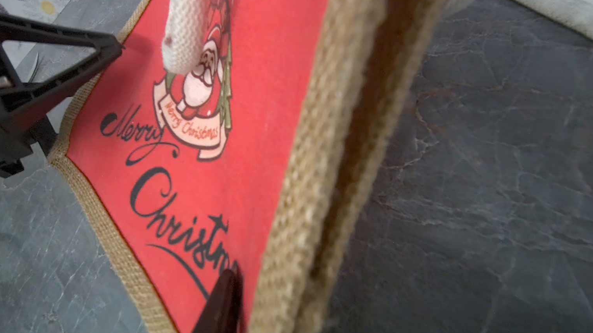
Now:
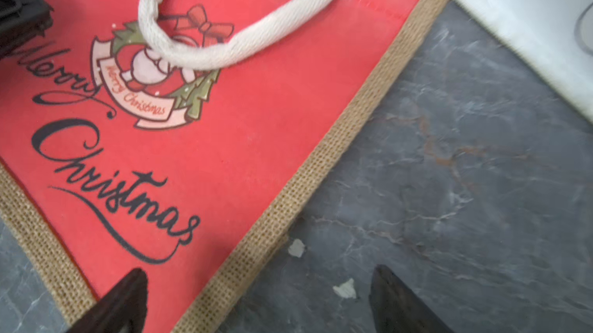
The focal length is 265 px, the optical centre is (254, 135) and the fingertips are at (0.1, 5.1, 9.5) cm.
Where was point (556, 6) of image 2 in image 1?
out of view
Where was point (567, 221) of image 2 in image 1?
[557, 148]
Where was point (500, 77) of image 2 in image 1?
[468, 13]
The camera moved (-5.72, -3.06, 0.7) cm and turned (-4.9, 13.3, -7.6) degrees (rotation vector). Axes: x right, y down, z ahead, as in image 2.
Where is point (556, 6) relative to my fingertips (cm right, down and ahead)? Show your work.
In image 1: out of view, so can't triangulate
Depth by eye ≈ 14.9 cm
Right of the camera ≈ 17.1 cm
Down from the camera ≈ -6.8 cm
Offset = (right, down, depth) - fingertips = (17.1, -6.8, 14.9) - (0.1, 5.1, 9.5) = (17.0, -11.9, 5.4) cm
If I closed now, would that point be between the fingertips? no
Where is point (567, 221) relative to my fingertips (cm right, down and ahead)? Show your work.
In image 1: (557, 148)
Lens distortion: small
Without the rotation = (557, 148) rotated by (4.9, -13.3, 7.6) degrees = (440, 154)
Shift in x = 440 - 567 = -127 px
Pixels from centre = 440 - 254 = 186 px
Depth = (focal length · move right - pixels from centre · move ahead) / shift = (265 · (-5.72) - 186 · 0.7) / (-127) = (-1515.8 - 130.2) / (-127) = -1646 / (-127) = 13.0 cm
Right of the camera ≈ 15.4 cm
Down from the camera ≈ 4.0 cm
Offset = (right, down, depth) - fingertips = (15.4, 4.0, 13.0) - (0.1, 5.1, 9.5) = (15.3, -1.1, 3.5) cm
If I closed now, would that point be between the fingertips? no
